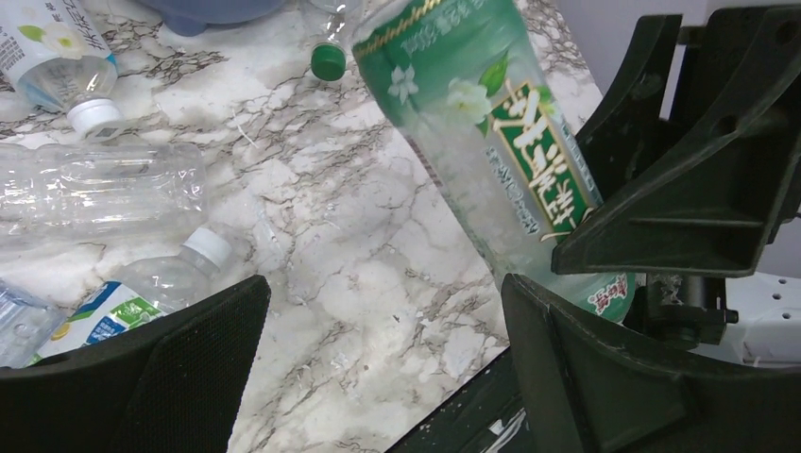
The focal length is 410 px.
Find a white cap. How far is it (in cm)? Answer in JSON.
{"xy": [95, 118], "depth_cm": 27.0}
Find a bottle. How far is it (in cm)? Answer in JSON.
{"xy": [162, 283], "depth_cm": 25.4}
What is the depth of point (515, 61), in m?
0.151
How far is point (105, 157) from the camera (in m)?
0.304
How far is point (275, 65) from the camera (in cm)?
39.2
